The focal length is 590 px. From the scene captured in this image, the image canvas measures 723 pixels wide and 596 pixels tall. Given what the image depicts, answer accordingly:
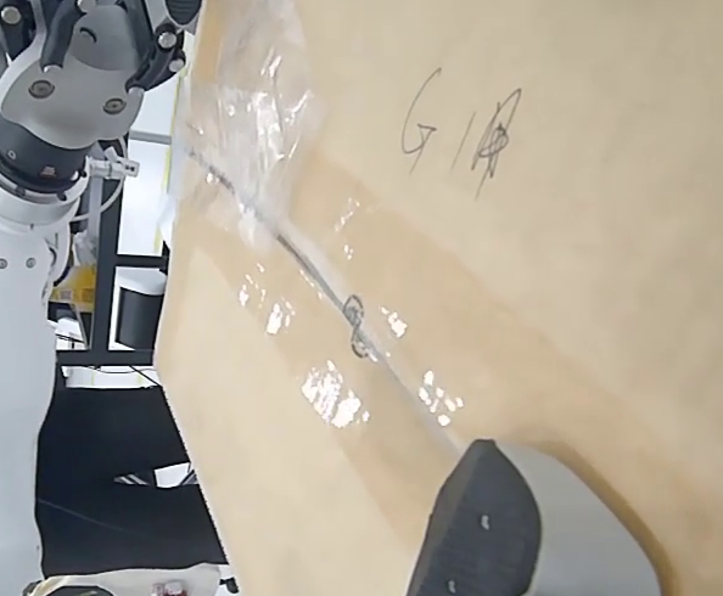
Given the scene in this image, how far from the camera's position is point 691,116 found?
0.289 ft

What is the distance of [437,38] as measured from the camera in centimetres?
12.9

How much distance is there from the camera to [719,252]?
0.277 feet

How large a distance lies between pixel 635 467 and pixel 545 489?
0.044 feet

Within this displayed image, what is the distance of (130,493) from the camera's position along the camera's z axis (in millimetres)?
995

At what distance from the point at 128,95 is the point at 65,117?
0.111 ft

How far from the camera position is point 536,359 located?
10.8cm

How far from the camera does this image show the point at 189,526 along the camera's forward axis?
1015mm

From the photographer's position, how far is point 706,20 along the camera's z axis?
0.286ft

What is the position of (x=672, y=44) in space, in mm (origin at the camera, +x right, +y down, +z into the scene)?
(40, -32, 91)

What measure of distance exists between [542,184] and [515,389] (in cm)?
3.5

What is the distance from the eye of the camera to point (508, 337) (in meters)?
0.114

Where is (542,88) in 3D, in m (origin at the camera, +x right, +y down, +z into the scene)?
(0.028, -0.032, 0.108)

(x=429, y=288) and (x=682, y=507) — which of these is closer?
(x=682, y=507)

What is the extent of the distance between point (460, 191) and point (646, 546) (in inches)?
2.74

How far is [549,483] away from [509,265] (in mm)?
40

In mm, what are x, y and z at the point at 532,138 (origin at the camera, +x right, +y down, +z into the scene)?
(27, -25, 109)

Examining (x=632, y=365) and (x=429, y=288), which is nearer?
(x=632, y=365)

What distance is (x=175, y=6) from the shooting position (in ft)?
0.940

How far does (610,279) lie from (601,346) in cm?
1.0
